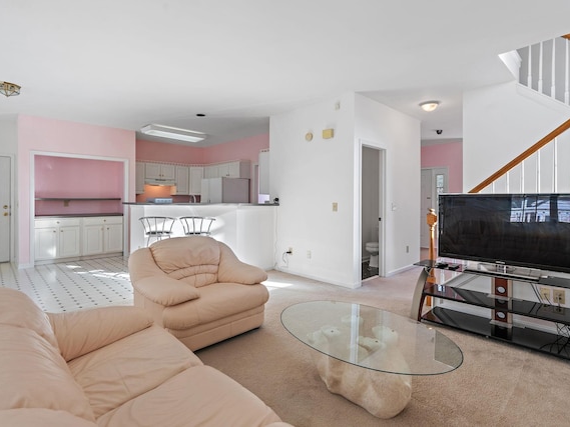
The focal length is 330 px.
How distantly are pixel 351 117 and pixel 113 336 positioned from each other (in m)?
3.75

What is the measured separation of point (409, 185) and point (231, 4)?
4128 millimetres

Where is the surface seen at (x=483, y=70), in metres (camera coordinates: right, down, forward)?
(2.19, -1.58, 3.61)

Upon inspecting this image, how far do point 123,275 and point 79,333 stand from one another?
3.80 metres

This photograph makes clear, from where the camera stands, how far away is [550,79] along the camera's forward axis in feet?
12.6

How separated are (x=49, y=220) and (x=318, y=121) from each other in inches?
201

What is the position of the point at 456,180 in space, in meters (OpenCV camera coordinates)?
(3.92, -0.76, 7.47)

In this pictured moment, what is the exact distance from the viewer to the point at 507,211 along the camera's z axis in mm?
2804

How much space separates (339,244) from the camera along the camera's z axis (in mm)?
4545

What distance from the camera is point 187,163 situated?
8.44 m

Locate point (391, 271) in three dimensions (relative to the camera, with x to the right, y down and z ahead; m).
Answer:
(1.68, 0.92, 5.15)

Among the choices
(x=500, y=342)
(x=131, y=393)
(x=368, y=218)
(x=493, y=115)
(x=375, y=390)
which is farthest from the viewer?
(x=368, y=218)

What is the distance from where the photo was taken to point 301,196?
508 cm

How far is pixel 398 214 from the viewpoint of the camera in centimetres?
526

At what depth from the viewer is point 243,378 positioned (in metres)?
2.14

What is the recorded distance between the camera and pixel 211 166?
824 cm

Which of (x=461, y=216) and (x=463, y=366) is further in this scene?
(x=461, y=216)

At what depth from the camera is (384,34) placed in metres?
2.81

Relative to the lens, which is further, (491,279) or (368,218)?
(368,218)

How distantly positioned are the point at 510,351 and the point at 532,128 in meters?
2.64

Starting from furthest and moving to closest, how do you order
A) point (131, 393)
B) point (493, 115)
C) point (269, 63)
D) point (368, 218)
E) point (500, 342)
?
point (368, 218) → point (493, 115) → point (269, 63) → point (500, 342) → point (131, 393)

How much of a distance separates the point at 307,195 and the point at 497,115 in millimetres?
2649

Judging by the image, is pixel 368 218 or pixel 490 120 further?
pixel 368 218
